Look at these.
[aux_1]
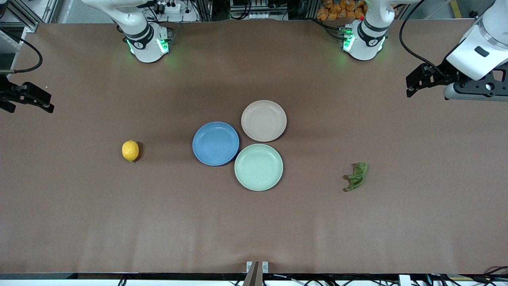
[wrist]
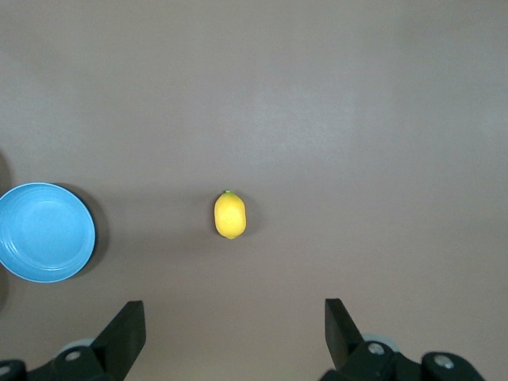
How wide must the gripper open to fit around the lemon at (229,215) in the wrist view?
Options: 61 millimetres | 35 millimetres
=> 61 millimetres
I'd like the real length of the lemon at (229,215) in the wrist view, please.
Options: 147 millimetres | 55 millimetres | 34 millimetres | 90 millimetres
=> 90 millimetres
